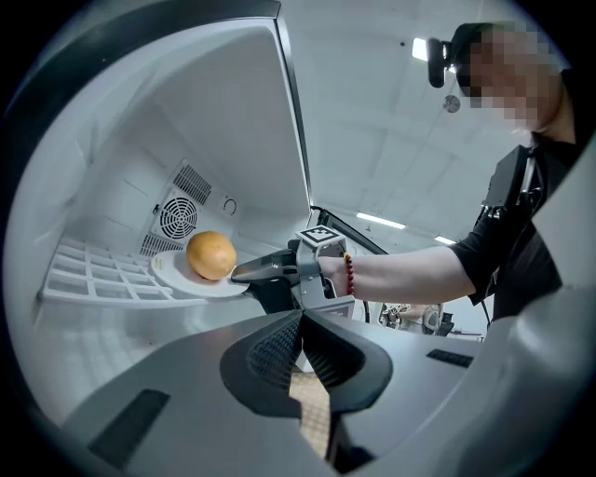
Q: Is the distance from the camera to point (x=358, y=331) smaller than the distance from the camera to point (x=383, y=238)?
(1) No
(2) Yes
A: (2) Yes
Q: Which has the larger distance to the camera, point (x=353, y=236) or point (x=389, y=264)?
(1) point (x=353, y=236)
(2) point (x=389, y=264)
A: (1) point (x=353, y=236)
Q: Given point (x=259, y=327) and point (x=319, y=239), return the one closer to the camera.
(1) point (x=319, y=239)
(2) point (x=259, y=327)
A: (2) point (x=259, y=327)
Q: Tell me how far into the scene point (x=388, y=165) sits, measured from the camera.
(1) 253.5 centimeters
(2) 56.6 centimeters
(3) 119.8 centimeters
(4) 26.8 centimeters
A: (1) 253.5 centimeters
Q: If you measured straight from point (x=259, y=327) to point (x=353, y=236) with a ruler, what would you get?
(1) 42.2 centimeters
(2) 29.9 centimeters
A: (1) 42.2 centimeters
